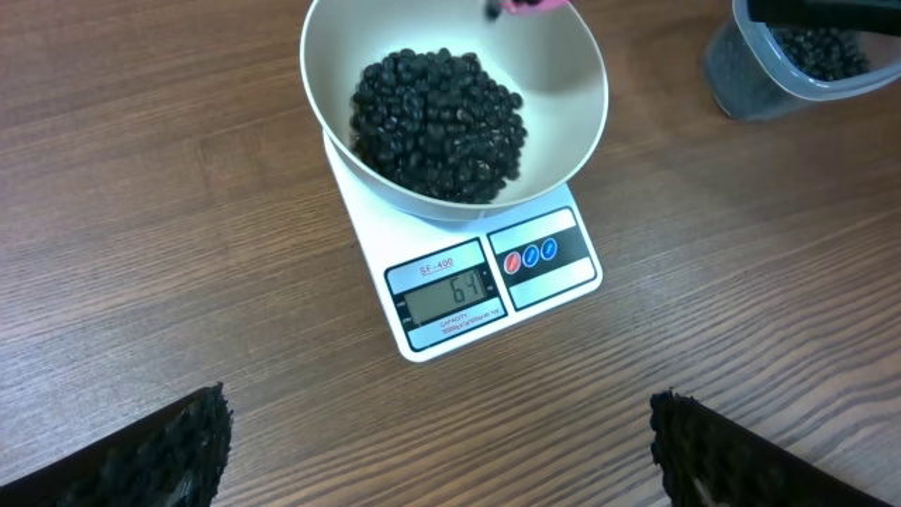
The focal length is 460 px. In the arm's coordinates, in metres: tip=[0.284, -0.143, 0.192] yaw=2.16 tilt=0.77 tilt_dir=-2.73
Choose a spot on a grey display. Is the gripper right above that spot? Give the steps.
Grey display: at (451, 290)
Where the gripper would land: (394, 402)
Gap right in the picture ≈ 0.032 m
Gap up in the picture ≈ 0.069 m
Picture right, in the arm's axes = (cos(yaw), sin(yaw)) = (cos(2.16), sin(2.16)) = (-0.556, 0.831)
Picture up, in the arm's axes = (-sin(yaw), cos(yaw)) = (-0.831, -0.556)
Move = gap right × picture right + gap up × picture up = 0.032 × (-0.556, 0.831) + 0.069 × (-0.831, -0.556) = (-0.075, -0.012) m
New position = tip + move = (0.284, -0.143) + (-0.075, -0.012) = (0.209, -0.155) m
Distance to move = √((-0.075)² + (-0.012)²) = 0.076 m
Lined up (within 0.02 m)? 0.076 ≥ 0.02, so no
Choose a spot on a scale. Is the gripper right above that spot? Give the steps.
Scale: at (486, 286)
Where the gripper would land: (394, 402)
Gap right in the picture ≈ 0.055 m
Gap up in the picture ≈ 0.073 m
Picture right, in the arm's axes = (cos(yaw), sin(yaw)) = (cos(2.16), sin(2.16)) = (-0.556, 0.831)
Picture up, in the arm's axes = (-sin(yaw), cos(yaw)) = (-0.831, -0.556)
Move = gap right × picture right + gap up × picture up = 0.055 × (-0.556, 0.831) + 0.073 × (-0.831, -0.556) = (-0.091, 0.005) m
New position = tip + move = (0.284, -0.143) + (-0.091, 0.005) = (0.193, -0.138) m
Distance to move = √((-0.091)² + 0.005²) = 0.091 m
Lined up (within 0.02 m)? 0.091 ≥ 0.02, so no
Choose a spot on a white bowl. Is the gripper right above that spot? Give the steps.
White bowl: at (570, 85)
Where the gripper would land: (394, 402)
Gap right in the picture ≈ 0.095 m
Gap up in the picture ≈ 0.189 m
Picture right, in the arm's axes = (cos(yaw), sin(yaw)) = (cos(2.16), sin(2.16)) = (-0.556, 0.831)
Picture up, in the arm's axes = (-sin(yaw), cos(yaw)) = (-0.831, -0.556)
Move = gap right × picture right + gap up × picture up = 0.095 × (-0.556, 0.831) + 0.189 × (-0.831, -0.556) = (-0.210, -0.026) m
New position = tip + move = (0.284, -0.143) + (-0.210, -0.026) = (0.074, -0.169) m
Distance to move = √((-0.210)² + (-0.026)²) = 0.212 m
Lined up (within 0.02 m)? 0.212 ≥ 0.02, so no
